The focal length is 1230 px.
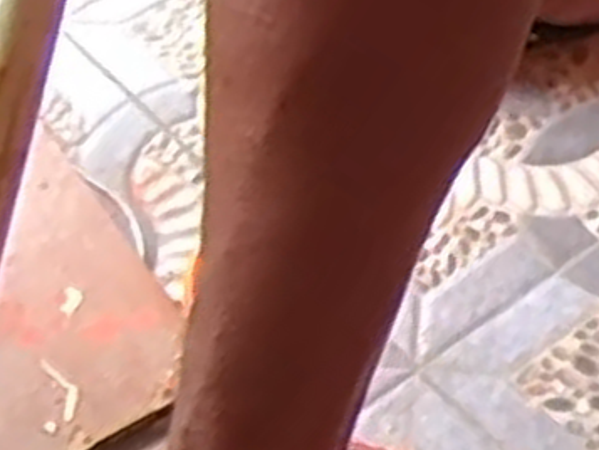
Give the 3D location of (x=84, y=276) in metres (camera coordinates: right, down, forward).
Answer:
(-0.128, 0.031, 0.732)

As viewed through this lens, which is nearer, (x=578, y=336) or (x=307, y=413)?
(x=307, y=413)

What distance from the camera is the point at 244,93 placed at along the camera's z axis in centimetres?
34.3

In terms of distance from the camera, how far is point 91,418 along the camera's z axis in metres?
0.670

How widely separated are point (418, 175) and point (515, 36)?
0.049m

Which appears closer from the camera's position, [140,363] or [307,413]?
[307,413]

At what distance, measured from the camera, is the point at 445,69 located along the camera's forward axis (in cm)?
34.6

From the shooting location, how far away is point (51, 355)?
0.688m

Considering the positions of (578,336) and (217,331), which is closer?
(217,331)

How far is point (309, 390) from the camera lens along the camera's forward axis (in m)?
0.355

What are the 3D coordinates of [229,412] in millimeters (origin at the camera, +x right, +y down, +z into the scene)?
(-20, 53, 351)

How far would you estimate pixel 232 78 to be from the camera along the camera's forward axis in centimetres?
34.6

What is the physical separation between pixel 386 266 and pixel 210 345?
0.183 feet

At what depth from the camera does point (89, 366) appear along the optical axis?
0.686 meters

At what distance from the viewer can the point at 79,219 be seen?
2.506 feet

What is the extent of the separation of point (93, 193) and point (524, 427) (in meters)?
0.306

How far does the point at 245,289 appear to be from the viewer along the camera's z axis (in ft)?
1.134

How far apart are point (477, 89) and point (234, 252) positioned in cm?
8.4

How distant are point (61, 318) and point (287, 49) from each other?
41.4 cm

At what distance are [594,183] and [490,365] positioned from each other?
15.5 cm

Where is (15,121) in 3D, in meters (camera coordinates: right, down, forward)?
(-0.090, -0.033, 0.391)
